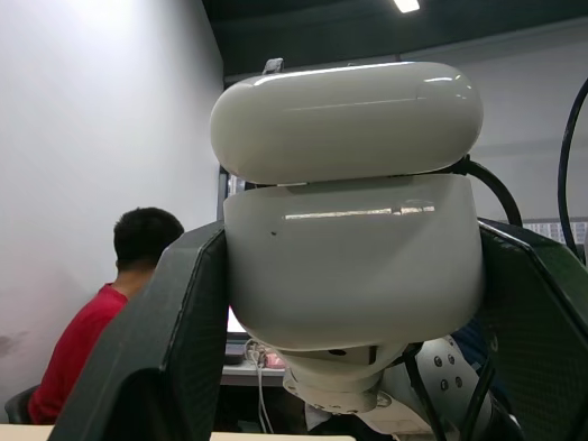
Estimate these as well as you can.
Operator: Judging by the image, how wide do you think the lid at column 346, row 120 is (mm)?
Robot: approx. 21 millimeters
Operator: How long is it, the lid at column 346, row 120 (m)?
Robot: approx. 0.051 meters
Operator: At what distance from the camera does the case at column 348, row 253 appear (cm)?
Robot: approx. 8.7 centimeters
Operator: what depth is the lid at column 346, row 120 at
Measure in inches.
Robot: approx. 3.2 inches
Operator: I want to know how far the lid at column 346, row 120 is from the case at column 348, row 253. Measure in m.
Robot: approx. 0.025 meters
